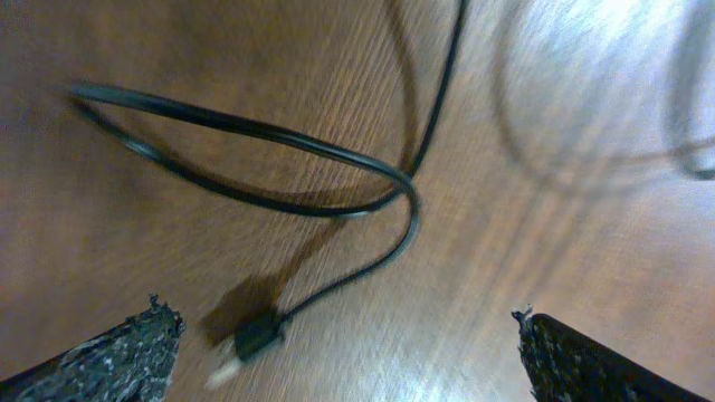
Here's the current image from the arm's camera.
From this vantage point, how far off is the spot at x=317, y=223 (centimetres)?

13.5 cm

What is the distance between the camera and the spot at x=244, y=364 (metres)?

0.143 m

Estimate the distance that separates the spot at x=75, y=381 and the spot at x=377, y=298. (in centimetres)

10.1 cm

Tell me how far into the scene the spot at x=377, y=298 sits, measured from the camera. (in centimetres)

14.5 cm

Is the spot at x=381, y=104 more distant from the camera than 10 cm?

yes

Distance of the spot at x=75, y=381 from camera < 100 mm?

yes

